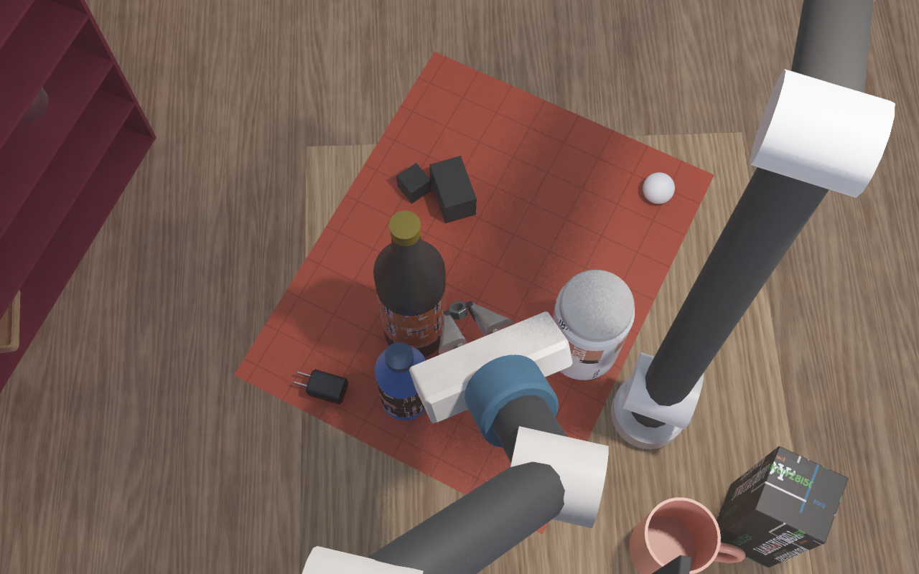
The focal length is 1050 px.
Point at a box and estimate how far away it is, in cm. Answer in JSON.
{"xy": [453, 189], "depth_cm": 130.4}
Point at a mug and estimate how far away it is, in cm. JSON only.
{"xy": [679, 537], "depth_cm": 119.2}
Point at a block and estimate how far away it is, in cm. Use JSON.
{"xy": [413, 183], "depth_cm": 132.4}
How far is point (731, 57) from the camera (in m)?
2.45
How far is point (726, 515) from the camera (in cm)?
115.3
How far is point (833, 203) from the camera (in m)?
2.31
